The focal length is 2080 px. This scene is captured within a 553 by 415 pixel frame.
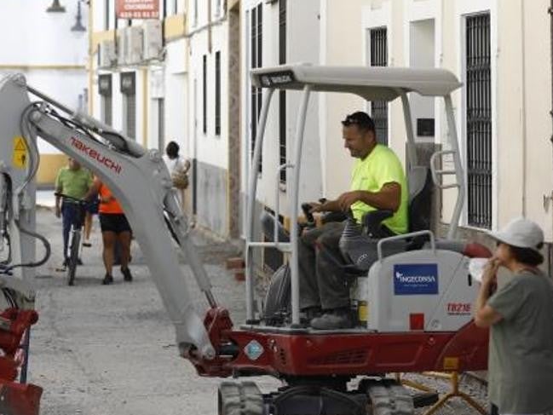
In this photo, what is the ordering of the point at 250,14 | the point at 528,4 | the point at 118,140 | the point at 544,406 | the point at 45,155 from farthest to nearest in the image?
the point at 45,155 > the point at 250,14 > the point at 528,4 > the point at 118,140 > the point at 544,406

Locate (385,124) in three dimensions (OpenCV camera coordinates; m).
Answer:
(0.95, -0.72, 18.24)

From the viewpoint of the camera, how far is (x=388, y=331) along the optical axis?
1176 centimetres

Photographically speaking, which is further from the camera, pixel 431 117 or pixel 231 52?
pixel 231 52

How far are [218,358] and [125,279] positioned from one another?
12.5 metres

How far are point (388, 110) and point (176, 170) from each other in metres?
11.9

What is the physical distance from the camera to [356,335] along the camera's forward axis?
38.3ft

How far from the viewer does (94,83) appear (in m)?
51.3

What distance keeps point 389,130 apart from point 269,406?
653cm

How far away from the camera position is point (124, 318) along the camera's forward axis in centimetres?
2017

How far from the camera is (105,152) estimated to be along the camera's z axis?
12.0m

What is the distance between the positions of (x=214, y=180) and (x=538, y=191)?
18078 mm

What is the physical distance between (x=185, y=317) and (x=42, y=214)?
97.3 ft

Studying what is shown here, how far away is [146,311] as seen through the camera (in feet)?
68.3

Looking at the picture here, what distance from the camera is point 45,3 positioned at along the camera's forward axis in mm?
60891

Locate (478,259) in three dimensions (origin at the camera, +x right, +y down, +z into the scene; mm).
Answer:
(947, 244, 9785)

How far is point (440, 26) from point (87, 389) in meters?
4.26

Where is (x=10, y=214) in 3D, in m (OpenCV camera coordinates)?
(-1.54, 0.04, 12.04)

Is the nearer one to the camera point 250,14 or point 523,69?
point 523,69

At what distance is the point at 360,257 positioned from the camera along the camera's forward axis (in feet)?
39.2

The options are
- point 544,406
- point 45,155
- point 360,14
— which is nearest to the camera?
point 544,406

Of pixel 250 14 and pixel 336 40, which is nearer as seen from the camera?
pixel 336 40

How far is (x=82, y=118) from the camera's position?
12.0 metres
